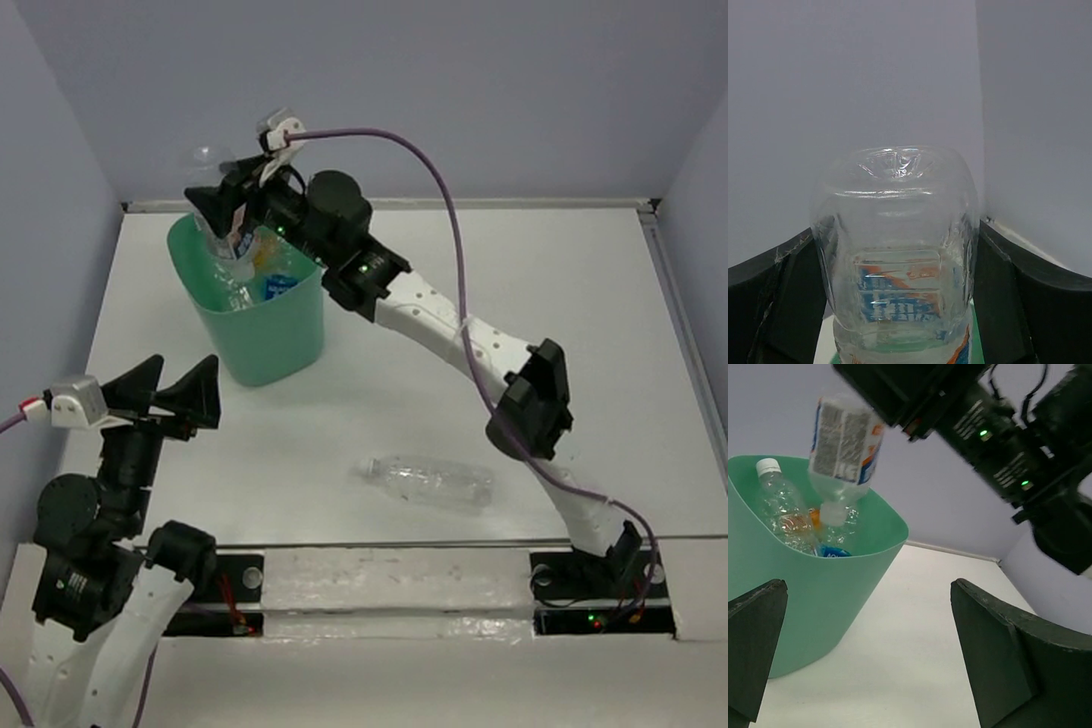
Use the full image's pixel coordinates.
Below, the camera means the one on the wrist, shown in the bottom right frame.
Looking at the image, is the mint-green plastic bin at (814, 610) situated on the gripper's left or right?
left
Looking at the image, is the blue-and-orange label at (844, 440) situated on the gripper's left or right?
left
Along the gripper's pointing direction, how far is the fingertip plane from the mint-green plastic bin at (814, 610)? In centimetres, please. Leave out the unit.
7.9
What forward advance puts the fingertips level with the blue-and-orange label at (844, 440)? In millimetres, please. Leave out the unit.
192
